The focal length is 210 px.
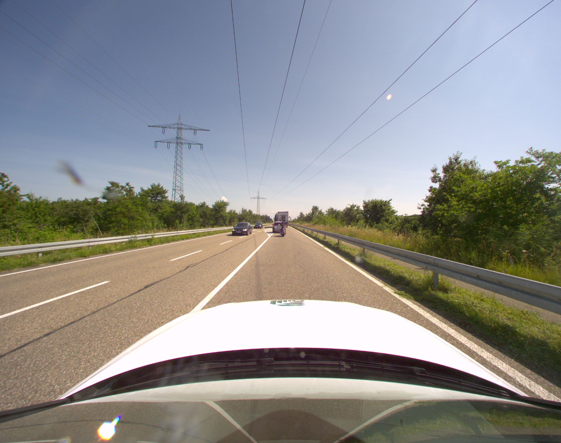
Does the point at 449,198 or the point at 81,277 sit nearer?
the point at 81,277

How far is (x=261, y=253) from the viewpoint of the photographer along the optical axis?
993cm

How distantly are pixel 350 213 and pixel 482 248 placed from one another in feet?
129

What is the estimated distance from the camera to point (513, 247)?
278 inches

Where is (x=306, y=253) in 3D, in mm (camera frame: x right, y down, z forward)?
(1027, 1524, 9812)

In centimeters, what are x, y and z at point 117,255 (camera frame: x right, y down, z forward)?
(-793, 163, 996)

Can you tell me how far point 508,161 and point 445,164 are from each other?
12510mm

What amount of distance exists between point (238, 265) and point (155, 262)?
345 centimetres

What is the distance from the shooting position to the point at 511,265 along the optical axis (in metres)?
5.84

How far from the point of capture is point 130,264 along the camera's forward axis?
761 cm

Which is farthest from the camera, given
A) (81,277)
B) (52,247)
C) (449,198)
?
(449,198)

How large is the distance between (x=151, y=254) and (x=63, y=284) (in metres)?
4.87

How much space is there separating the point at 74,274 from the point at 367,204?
3846 cm

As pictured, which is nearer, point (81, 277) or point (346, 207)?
point (81, 277)

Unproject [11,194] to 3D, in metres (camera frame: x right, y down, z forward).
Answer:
(-23.47, -2.16, 18.04)

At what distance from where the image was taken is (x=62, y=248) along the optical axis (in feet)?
29.2

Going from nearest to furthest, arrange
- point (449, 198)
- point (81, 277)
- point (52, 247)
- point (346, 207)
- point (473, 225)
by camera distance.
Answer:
point (81, 277) → point (52, 247) → point (473, 225) → point (449, 198) → point (346, 207)

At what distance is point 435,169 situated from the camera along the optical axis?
19.5 m

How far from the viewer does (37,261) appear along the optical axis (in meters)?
7.68

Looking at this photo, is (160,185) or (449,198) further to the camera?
(160,185)

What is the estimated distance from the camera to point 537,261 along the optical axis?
636cm

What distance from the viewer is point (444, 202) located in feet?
42.5

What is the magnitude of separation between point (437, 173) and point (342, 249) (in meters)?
15.8
